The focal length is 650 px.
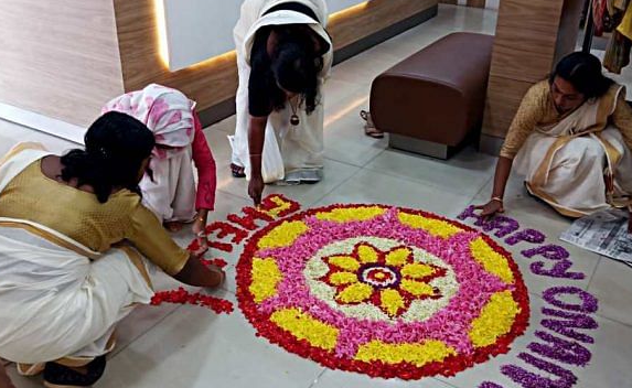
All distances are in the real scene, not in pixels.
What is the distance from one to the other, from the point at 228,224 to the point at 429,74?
4.15ft

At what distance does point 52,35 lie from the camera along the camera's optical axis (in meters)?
3.29

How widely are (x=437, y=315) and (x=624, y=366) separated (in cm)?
59

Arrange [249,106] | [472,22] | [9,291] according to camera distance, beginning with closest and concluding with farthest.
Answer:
[9,291], [249,106], [472,22]

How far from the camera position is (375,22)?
5228 mm

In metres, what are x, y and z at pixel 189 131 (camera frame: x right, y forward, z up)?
(-0.47, 2.42, 0.23)

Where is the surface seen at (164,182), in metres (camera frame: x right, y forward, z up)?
(-0.60, 2.58, 0.05)

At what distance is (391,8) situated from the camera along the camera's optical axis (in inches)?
212

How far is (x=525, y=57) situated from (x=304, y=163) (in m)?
1.16

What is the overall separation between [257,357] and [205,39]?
2.03m

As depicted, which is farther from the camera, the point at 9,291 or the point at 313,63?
the point at 313,63

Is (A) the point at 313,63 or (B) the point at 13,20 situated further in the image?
(B) the point at 13,20

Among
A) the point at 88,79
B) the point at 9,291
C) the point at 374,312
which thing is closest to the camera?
the point at 9,291

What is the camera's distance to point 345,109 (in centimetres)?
402

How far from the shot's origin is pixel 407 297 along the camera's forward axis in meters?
2.31

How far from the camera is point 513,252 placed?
103 inches

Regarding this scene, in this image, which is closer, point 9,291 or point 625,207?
point 9,291

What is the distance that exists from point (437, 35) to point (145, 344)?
4251 mm

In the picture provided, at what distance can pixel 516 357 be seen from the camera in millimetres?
2069

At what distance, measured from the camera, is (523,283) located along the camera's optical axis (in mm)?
2413

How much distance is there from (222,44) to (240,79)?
0.71 metres

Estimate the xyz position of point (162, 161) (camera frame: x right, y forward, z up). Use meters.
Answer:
(-0.60, 2.54, 0.13)

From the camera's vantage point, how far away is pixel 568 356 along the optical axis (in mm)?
2073
